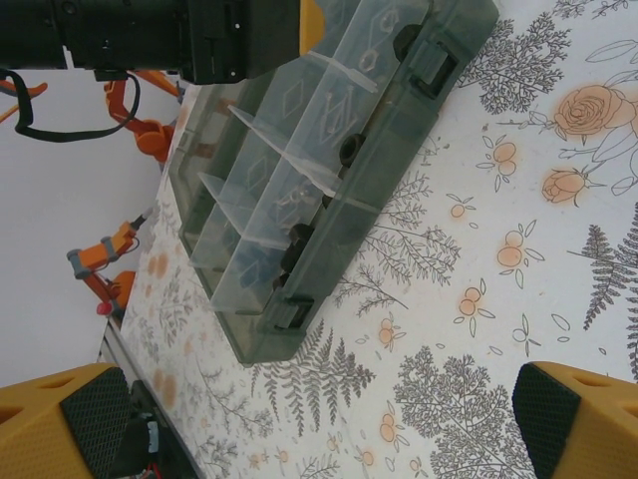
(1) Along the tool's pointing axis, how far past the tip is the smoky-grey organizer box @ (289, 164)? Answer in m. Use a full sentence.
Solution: The smoky-grey organizer box lies ahead of the gripper tips, along the gripper axis, by 0.219 m.
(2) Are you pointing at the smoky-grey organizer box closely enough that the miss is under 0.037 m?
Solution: yes
